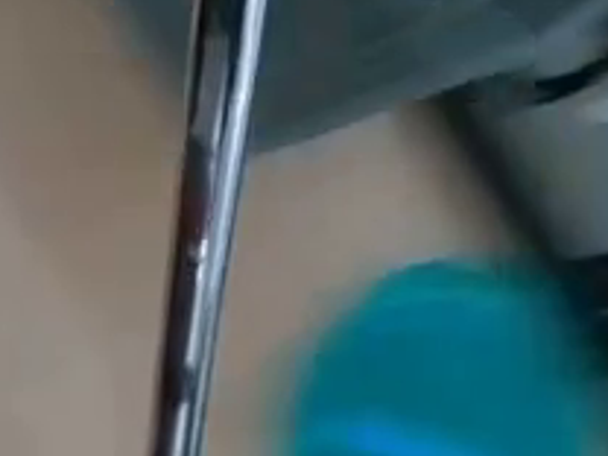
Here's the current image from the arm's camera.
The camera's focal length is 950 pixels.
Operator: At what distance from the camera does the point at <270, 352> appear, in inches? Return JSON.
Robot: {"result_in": 13.7}
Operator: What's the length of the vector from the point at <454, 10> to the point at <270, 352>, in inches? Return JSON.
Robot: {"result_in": 5.8}
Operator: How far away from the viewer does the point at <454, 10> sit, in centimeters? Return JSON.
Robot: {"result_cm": 24.4}
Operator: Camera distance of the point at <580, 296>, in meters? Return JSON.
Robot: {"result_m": 0.427}
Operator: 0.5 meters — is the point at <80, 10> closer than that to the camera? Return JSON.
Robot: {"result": true}
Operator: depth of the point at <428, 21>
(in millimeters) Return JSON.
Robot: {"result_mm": 251}
